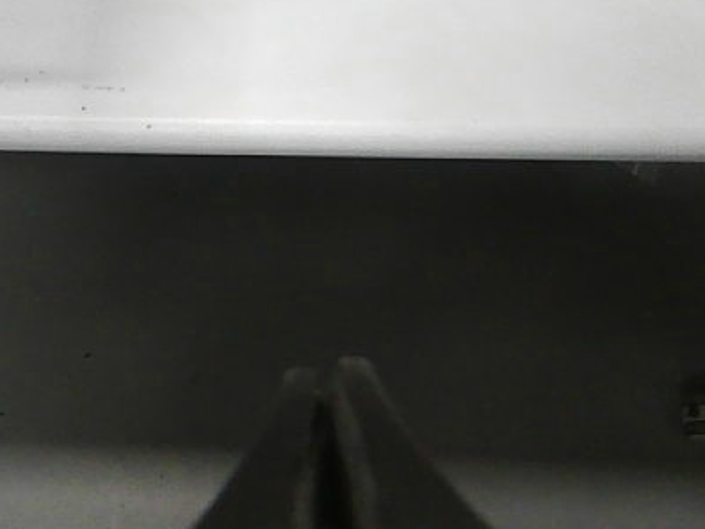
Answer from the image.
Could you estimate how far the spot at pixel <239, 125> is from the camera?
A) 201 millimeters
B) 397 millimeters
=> B)
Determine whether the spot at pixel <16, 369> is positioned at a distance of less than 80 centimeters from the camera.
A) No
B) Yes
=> A)
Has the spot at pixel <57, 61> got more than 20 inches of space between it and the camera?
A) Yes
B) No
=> B)
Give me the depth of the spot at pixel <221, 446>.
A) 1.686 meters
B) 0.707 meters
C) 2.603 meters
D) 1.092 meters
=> D)
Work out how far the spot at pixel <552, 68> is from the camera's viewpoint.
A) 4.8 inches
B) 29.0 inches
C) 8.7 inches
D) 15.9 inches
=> D)
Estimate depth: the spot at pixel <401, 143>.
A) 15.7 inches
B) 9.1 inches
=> A)
